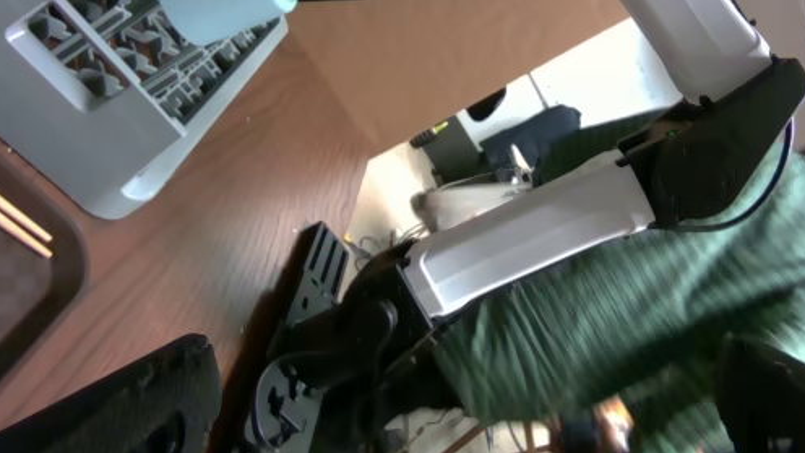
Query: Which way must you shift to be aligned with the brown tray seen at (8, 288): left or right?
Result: left
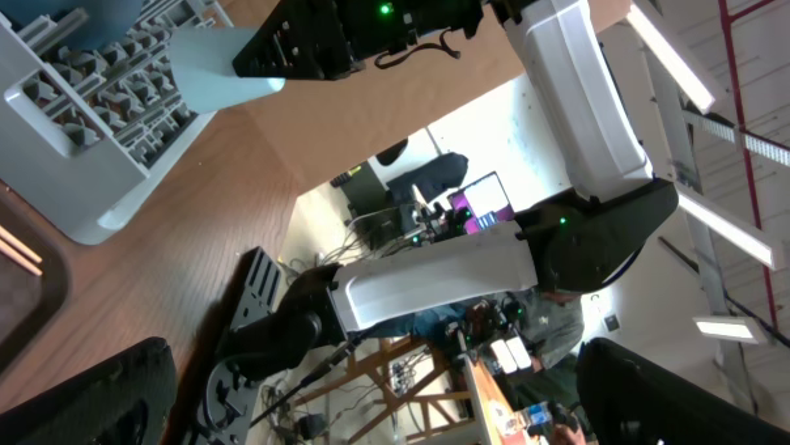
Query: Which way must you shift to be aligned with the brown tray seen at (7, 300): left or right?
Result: left
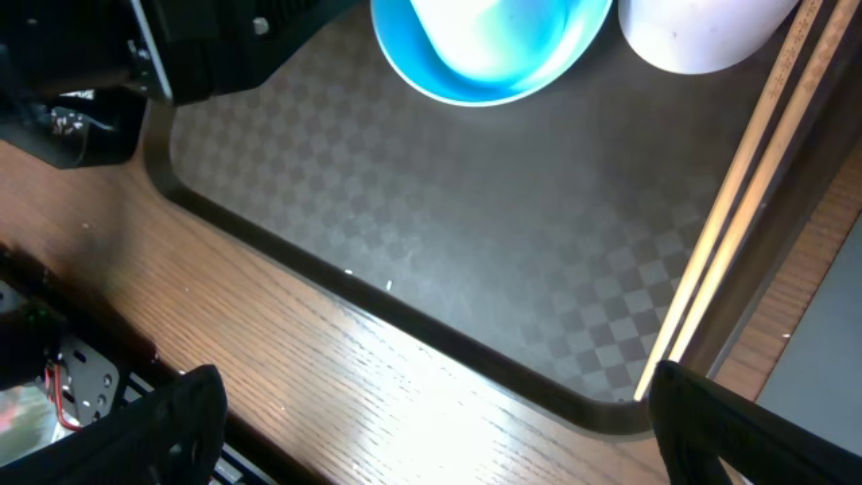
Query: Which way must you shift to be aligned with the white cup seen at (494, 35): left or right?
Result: right
